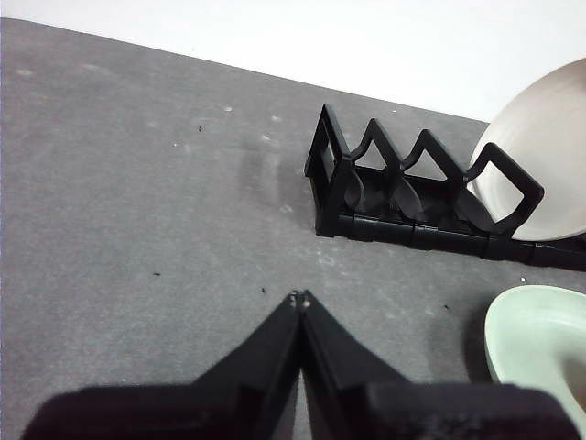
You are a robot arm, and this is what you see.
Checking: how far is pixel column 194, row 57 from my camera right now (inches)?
27.3 in, roughly.
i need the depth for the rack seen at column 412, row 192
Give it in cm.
41.1 cm or so.
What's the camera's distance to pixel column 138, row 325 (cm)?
Roughly 24.7 cm from the viewpoint.
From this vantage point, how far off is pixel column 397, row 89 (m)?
Roughly 0.751 m from the viewpoint.
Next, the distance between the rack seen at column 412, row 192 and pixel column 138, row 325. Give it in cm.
I'd say 27.8 cm.
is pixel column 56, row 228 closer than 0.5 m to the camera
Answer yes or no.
yes
